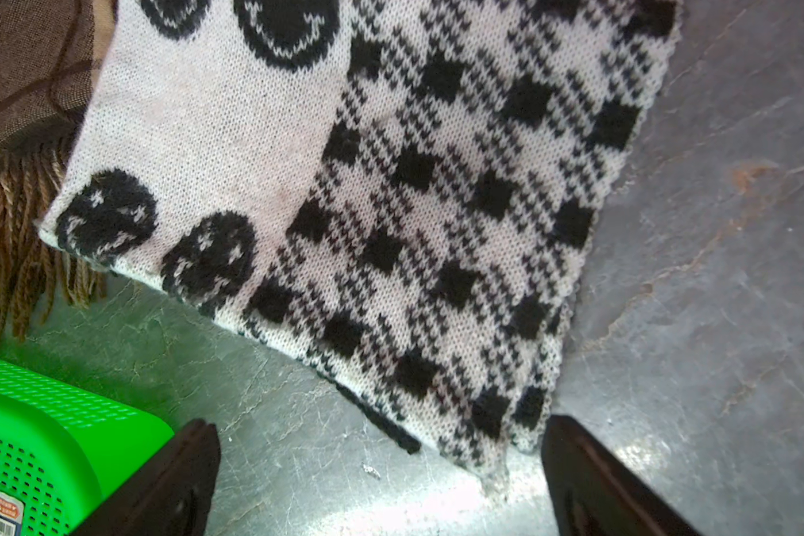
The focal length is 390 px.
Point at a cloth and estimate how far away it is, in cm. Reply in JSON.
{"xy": [364, 114], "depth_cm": 19.7}
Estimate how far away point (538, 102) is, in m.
0.174
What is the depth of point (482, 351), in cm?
17.8
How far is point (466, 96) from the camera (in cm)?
18.0
